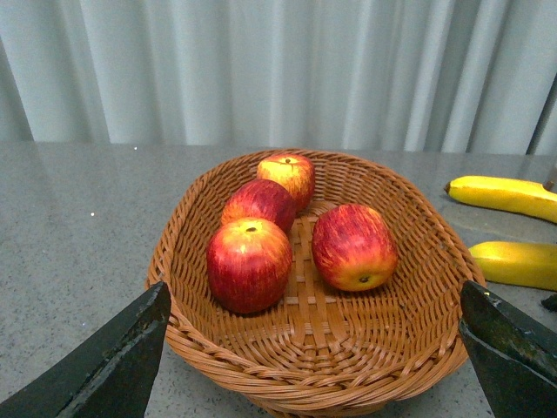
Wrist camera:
Which is closer to the manipulator's fingertips, the apples at (x=250, y=264) or the apple basket at (x=418, y=367)?

the apple basket

